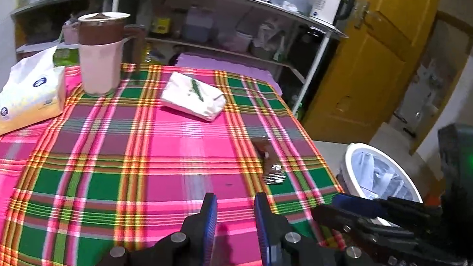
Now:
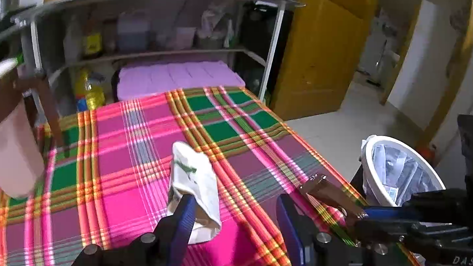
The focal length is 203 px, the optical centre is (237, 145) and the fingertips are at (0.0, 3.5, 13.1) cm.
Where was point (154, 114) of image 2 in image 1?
[202, 80]
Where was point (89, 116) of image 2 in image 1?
[157, 67]
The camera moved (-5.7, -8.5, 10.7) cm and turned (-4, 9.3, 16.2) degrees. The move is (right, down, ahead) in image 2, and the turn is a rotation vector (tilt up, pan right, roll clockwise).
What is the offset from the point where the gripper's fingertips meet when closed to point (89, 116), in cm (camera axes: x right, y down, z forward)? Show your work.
Match in image 1: (157, 67)
Lens distortion: noticeable, but triangulation still works here
With the camera's turn undone = (157, 67) rotated by (4, -9.3, -16.2) degrees = (90, 76)
Disparity in y = 76 − 116 = -40 px
Pixels from centre = 76 − 145 = -69 px
Depth = (focal length × move down − pixels from centre × move ahead) / disparity = (203 × (-8.5) − (-69) × 10.7) / (-40) = (-1725.5 − (-738.3)) / (-40) = -987.2 / (-40) = 24.7 cm
Right of the camera ≈ -22.7 cm
Down from the camera ≈ -4.6 cm
Offset = (right, down, depth) − fingertips = (-22.7, -4.6, 24.7) − (0.0, 3.5, 13.1) = (-22.7, -8.1, 11.6) cm
Between the fingers? no
